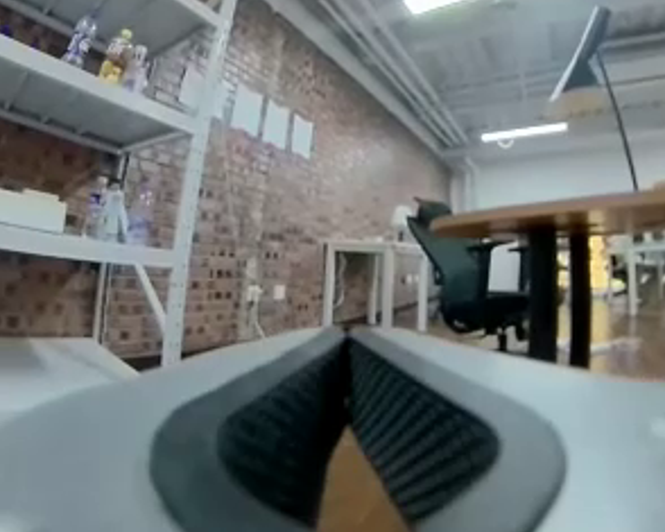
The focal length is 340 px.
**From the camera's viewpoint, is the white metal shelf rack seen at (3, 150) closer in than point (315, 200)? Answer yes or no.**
Yes.

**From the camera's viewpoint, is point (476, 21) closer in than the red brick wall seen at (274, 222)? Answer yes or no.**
No.

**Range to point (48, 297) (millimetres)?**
1102 mm.

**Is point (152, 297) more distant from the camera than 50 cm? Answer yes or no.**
Yes.

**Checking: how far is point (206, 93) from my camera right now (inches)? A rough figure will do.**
37 in.

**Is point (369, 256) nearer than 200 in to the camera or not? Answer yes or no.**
Yes.

